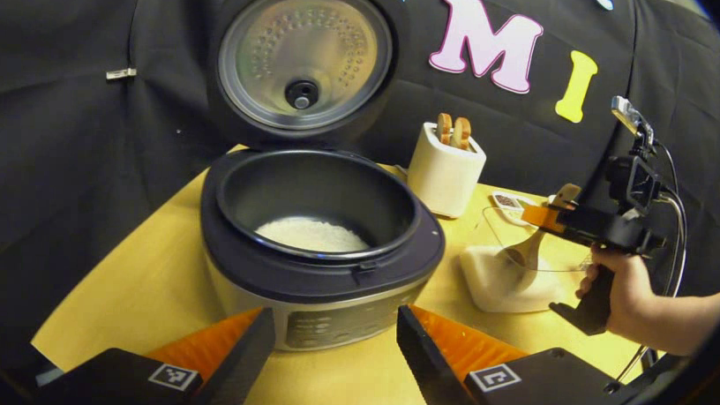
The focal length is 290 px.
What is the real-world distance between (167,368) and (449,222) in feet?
1.897

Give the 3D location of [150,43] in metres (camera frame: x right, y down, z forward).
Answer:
(-0.617, -0.532, 0.534)

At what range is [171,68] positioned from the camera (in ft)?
1.971

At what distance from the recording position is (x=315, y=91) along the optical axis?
0.315 meters

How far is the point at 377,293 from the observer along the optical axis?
0.664 feet

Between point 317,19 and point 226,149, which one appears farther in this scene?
point 226,149

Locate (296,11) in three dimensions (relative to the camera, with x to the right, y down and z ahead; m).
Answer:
(-0.063, -0.228, 0.228)

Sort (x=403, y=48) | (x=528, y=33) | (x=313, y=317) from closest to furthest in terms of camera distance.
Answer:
(x=313, y=317)
(x=403, y=48)
(x=528, y=33)

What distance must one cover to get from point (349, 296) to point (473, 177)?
1.430 feet

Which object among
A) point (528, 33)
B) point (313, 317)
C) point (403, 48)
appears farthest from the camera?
point (528, 33)

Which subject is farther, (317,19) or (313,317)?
(317,19)

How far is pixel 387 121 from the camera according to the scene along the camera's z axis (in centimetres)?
75.9

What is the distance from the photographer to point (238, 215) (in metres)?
0.288

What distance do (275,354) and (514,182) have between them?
92.3cm

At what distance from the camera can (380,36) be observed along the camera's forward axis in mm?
281

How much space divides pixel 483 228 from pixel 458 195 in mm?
115

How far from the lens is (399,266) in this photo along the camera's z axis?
22.2cm

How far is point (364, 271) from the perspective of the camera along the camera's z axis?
0.209 meters

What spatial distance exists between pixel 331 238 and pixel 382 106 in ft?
0.711

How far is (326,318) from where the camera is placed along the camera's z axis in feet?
0.655

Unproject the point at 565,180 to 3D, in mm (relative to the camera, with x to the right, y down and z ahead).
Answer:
(803, -78, 883)

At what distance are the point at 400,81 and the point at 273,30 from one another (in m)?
0.532

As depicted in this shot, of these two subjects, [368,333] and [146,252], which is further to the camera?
[146,252]
